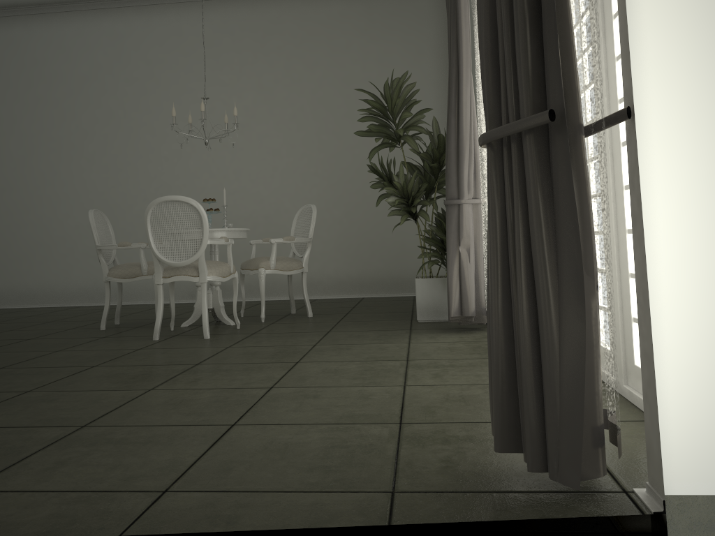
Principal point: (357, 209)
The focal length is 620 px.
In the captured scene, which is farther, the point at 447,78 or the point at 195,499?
the point at 447,78

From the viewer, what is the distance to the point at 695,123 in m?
1.56

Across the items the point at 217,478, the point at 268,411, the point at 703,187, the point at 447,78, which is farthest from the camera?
the point at 447,78

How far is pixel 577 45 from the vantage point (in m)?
1.78

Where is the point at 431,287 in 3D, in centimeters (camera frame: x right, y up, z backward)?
(61, -63, -503)

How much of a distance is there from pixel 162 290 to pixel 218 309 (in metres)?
0.81

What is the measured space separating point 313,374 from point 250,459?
48.7 inches

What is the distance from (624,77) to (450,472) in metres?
1.16

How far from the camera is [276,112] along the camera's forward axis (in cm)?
785

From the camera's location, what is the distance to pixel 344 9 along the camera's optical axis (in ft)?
25.7

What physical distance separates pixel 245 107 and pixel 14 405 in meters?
5.61

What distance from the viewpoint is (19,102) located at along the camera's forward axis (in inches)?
323

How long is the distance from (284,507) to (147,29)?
7690 mm

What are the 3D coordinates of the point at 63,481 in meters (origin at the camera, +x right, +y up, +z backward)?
(-0.84, -0.78, -1.77)

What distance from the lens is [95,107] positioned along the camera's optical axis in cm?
810

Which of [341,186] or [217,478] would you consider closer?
[217,478]

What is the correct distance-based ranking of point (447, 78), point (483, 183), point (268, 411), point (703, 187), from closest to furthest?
point (703, 187)
point (268, 411)
point (483, 183)
point (447, 78)

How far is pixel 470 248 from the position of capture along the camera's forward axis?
438 cm

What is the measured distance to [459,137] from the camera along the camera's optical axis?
4.13m

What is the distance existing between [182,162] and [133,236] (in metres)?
1.16

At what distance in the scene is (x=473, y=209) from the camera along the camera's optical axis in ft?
14.6

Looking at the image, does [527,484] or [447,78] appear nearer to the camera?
[527,484]

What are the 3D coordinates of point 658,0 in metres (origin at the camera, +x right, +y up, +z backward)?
(0.78, 0.54, -1.59)
